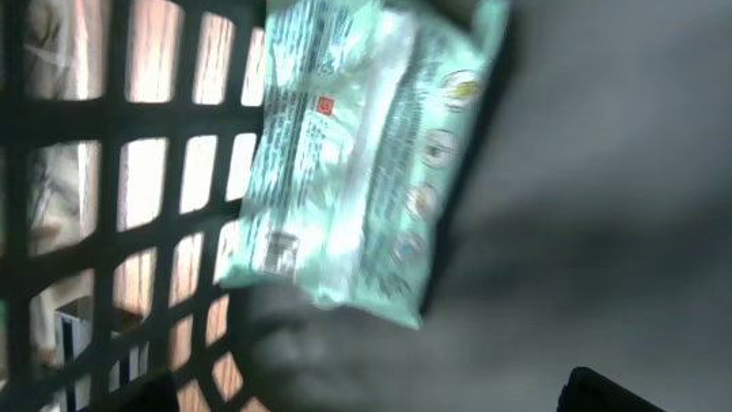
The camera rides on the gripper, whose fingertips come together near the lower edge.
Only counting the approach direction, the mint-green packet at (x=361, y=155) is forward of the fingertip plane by 0.068 metres.
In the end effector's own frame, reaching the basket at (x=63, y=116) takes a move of 0.065 metres to the left, 0.054 metres up and 0.027 metres forward.
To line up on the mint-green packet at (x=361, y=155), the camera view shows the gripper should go up.
